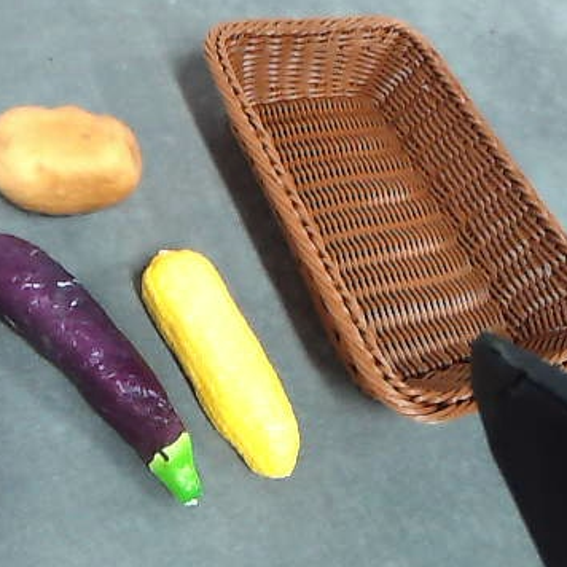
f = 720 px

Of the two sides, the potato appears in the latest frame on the left.
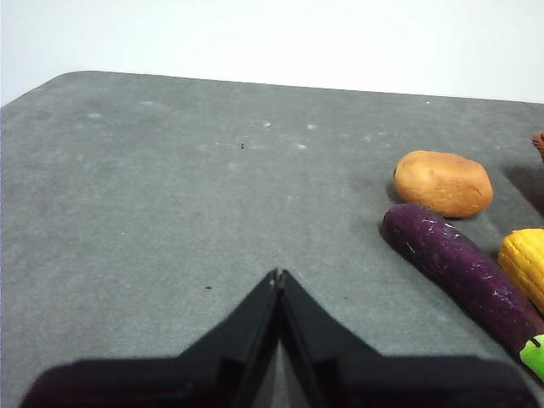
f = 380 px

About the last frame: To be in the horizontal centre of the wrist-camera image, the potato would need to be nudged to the left.
